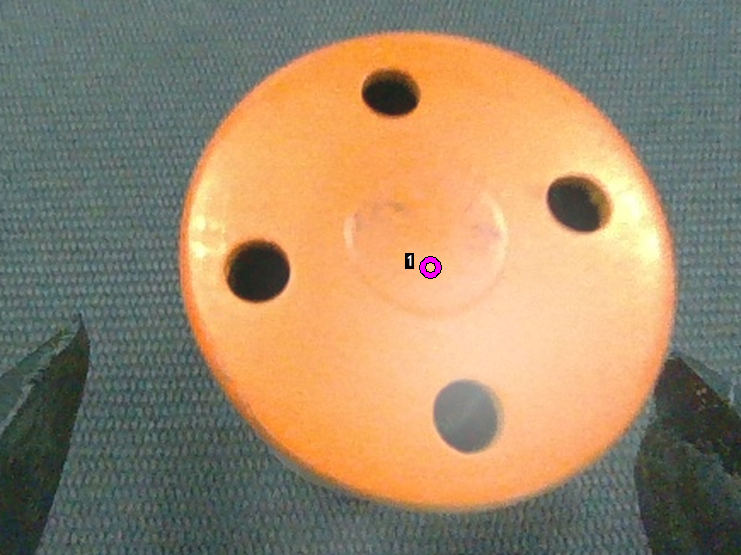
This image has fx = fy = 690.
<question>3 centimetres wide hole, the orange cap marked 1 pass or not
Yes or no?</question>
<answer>no</answer>
